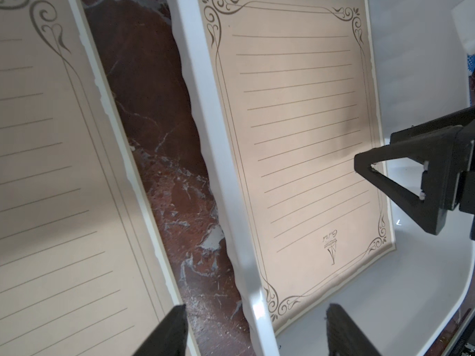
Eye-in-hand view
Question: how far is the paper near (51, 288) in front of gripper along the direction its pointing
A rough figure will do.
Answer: 1 in.

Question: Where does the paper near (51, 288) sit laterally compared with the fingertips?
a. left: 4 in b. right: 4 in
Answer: a

